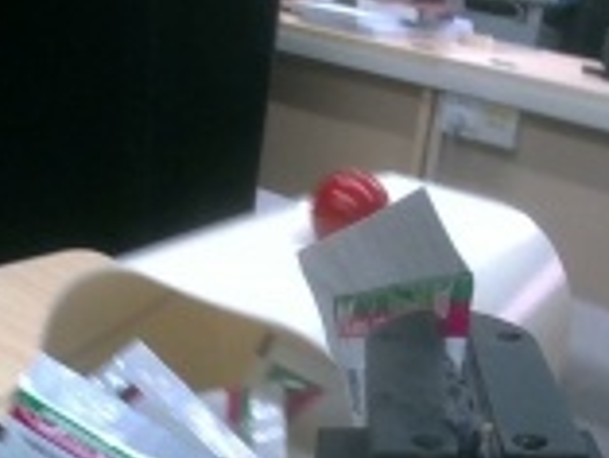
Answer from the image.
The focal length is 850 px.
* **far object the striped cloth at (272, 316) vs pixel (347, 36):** not in frame
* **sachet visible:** yes
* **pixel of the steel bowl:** steel bowl not visible
